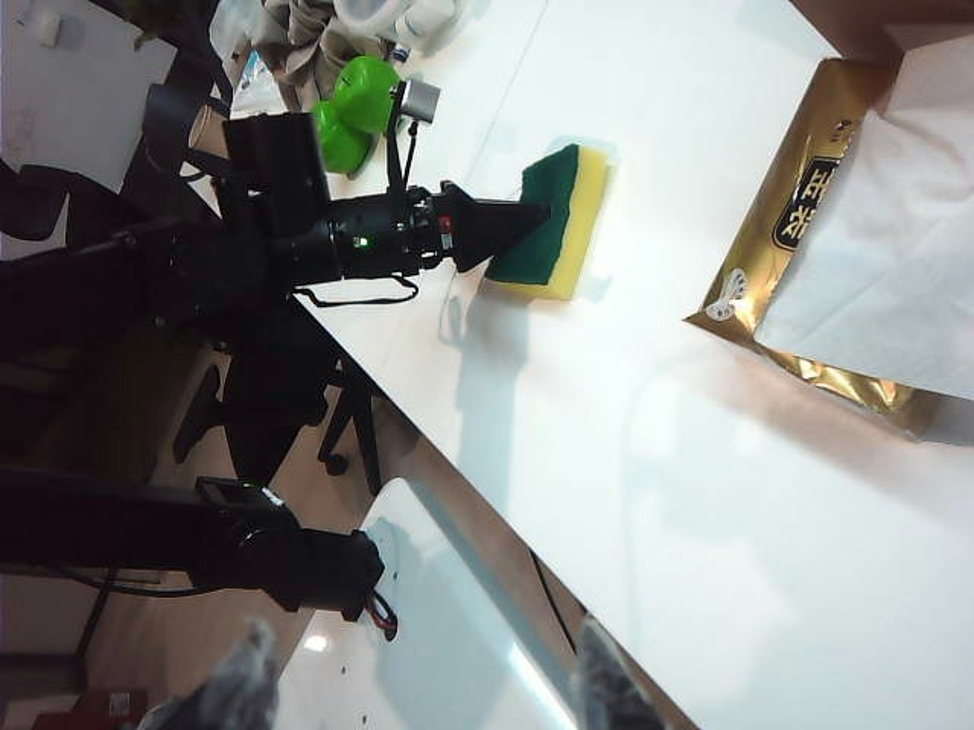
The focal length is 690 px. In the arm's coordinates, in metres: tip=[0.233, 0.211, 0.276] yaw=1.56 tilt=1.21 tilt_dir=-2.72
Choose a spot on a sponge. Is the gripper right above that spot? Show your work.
Sponge: at (559, 222)
Spot straight below the gripper: right of the image
Offset right in the image ≈ -0.180 m
Offset up in the image ≈ 0.292 m
Image right, in the arm's axes = (cos(yaw), sin(yaw)) = (cos(1.56), sin(1.56)) = (0.011, 1.000)
Image up, in the arm's axes = (-sin(yaw), cos(yaw)) = (-1.000, 0.011)
Move = offset right × image right + offset up × image up = -0.180 × (0.011, 1.000) + 0.292 × (-1.000, 0.011) = (-0.294, -0.177) m
New position = tip + move = (0.233, 0.211) + (-0.294, -0.177) = (-0.061, 0.034) m
Length of the move = √((-0.294)² + (-0.177)²) = 0.343 m
Lined up (within 0.02 m)? 0.343 ≥ 0.02, so no
